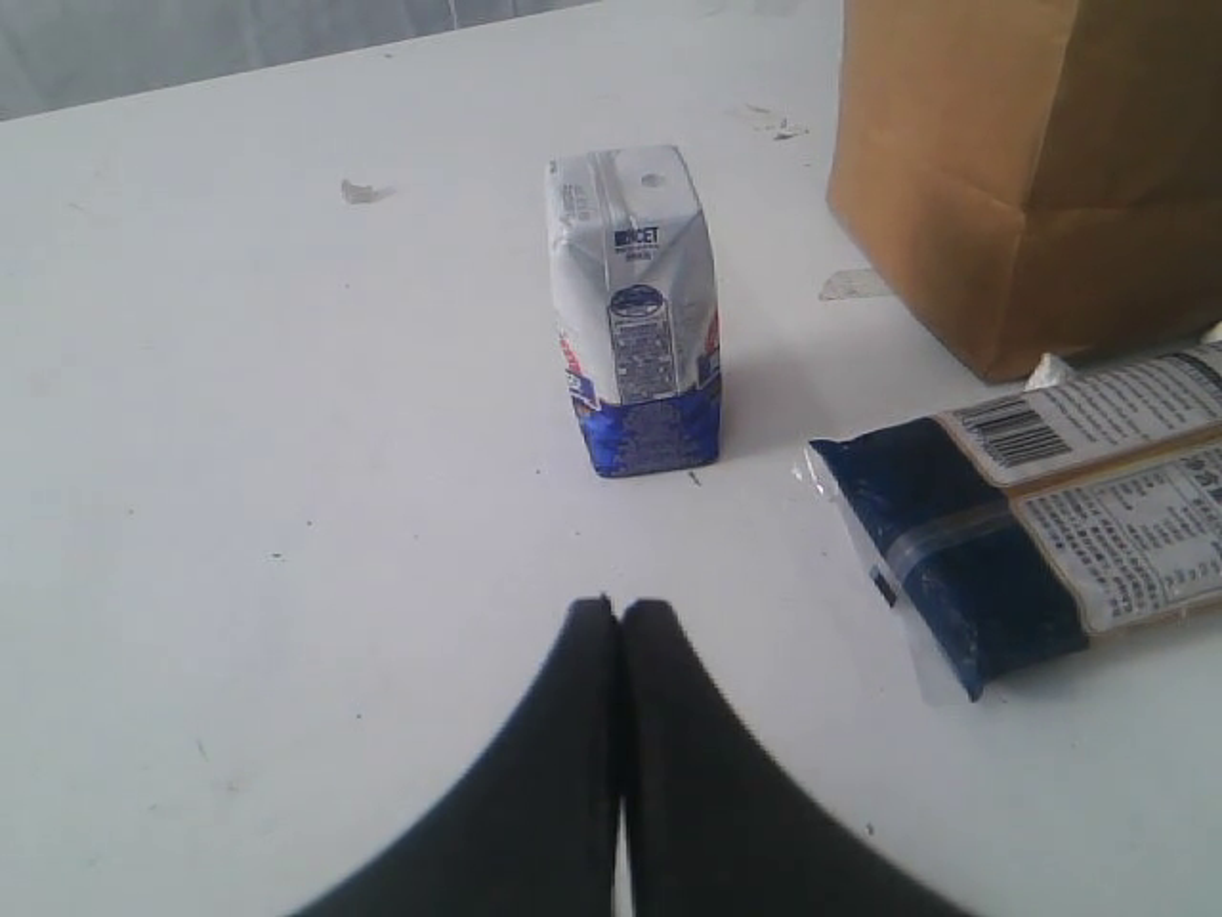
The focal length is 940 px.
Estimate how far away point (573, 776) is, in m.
0.077
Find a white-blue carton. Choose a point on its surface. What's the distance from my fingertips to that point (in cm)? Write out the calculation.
Where the fingertips would meet: at (623, 665), depth: about 12.0 cm
White-blue carton: at (634, 314), depth: about 28.2 cm
Forward = object depth - fingertip depth = 28.2 - 12.0 = 16.2 cm
Right of the fingertips: about 0.6 cm
Down from the fingertips: about -6.2 cm
Total distance = sqrt(forward^2 + right^2 + down^2) = sqrt(16.2^2 + 0.6^2 + (-6.2)^2) = 17.4 cm
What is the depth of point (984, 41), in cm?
29.0
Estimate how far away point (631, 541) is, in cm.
30.7
